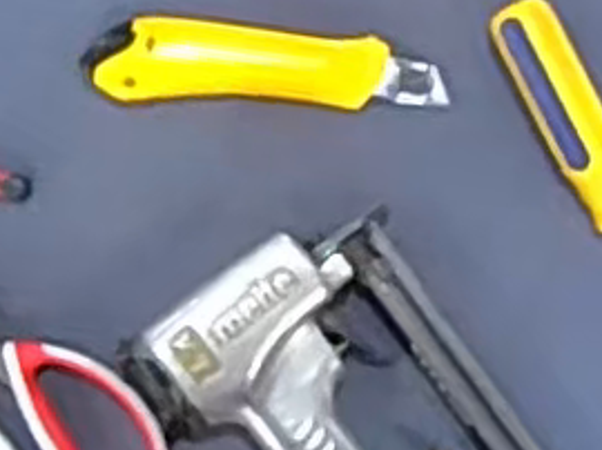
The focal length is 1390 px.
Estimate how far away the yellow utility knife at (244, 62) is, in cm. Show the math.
Opposite edges: (83, 57), (439, 69)
Actual size across the line of sight ~ 16.4 cm
Size in the image = sqrt((439 - 83)**2 + (69 - 57)**2) = 356 px
Distance = focal length * actual size / size in the image = 1390 * 16.4 / 356 = 64.0 cm
